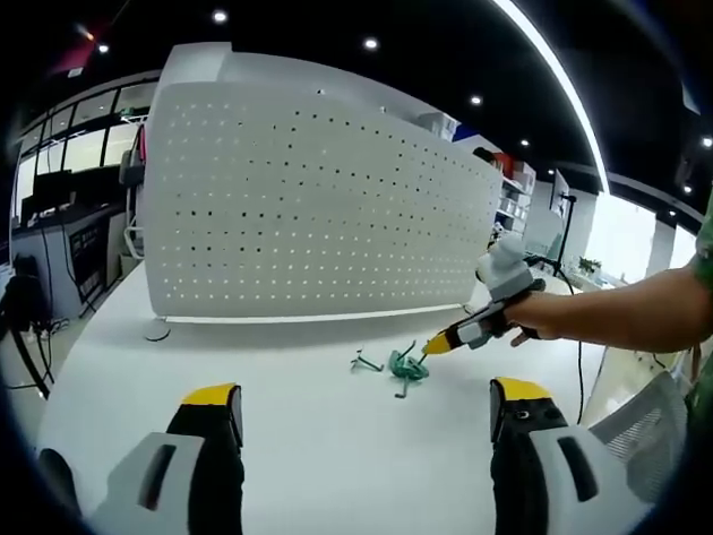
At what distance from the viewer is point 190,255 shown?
29.0 cm

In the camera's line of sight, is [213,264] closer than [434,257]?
Yes

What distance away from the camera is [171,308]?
0.298 meters

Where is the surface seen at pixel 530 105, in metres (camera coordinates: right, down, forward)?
(2.469, -2.364, 2.142)

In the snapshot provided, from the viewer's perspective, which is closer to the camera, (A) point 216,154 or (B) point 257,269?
(A) point 216,154

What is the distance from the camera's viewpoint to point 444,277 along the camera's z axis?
0.518 m

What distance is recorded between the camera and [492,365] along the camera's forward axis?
35.4 cm

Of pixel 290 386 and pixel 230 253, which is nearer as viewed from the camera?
pixel 290 386

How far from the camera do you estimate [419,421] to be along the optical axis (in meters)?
0.236

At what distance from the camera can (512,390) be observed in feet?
0.269

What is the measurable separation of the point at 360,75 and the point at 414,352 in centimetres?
334.9

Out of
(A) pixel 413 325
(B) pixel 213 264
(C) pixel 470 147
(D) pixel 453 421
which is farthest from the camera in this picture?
(C) pixel 470 147

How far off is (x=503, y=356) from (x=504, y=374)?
0.064 m

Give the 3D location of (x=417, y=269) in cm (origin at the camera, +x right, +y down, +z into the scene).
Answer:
(12.2, 0.4, 47.4)

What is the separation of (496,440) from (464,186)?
19.12 inches

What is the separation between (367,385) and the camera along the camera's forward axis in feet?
0.944

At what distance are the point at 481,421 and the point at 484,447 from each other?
44 millimetres

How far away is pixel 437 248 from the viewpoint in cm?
47.7

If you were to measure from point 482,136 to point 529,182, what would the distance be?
133.2 cm

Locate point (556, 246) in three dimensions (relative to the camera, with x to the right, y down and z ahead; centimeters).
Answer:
(174.4, -20.4, 154.8)

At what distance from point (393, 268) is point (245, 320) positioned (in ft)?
0.928

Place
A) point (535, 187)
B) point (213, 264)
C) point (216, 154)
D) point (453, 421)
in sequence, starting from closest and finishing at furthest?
point (453, 421), point (216, 154), point (213, 264), point (535, 187)

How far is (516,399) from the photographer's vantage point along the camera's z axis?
0.245ft
